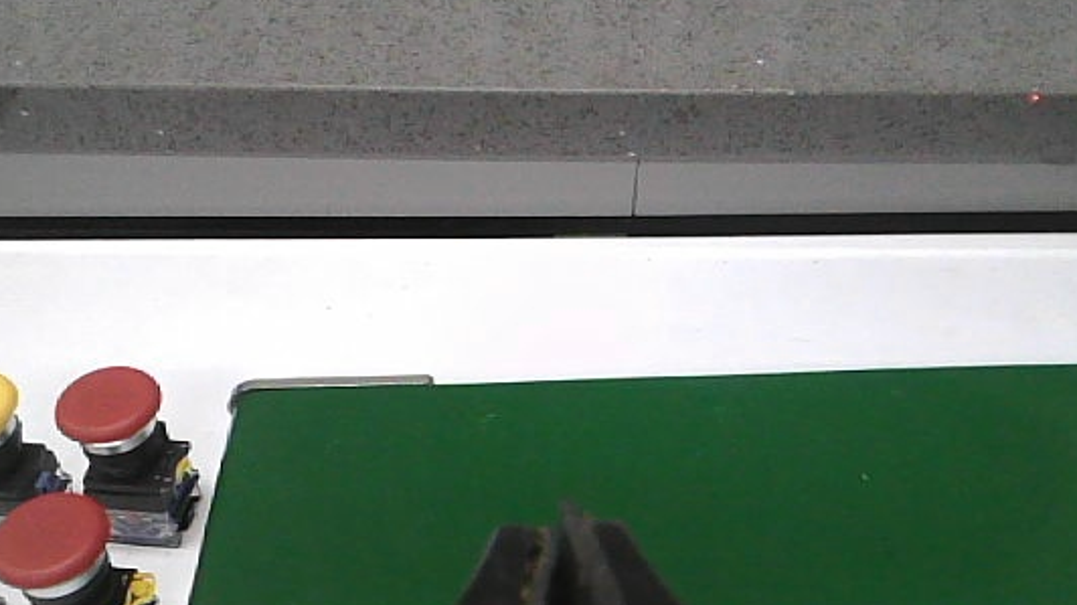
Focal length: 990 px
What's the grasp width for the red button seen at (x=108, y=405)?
3.7 cm wide.
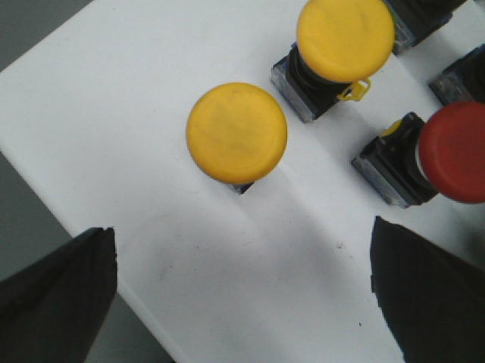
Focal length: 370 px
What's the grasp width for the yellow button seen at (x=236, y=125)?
3.7 cm wide.
